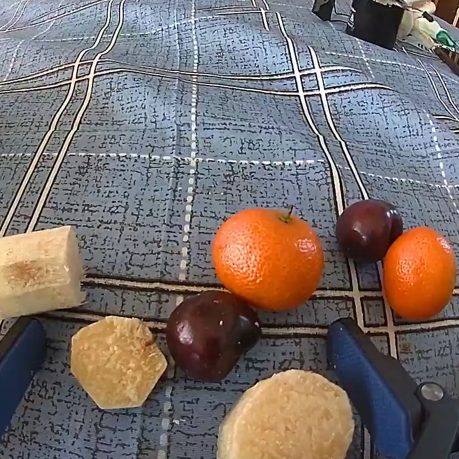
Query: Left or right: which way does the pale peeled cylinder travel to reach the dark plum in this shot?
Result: Right
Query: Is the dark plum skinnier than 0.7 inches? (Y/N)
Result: N
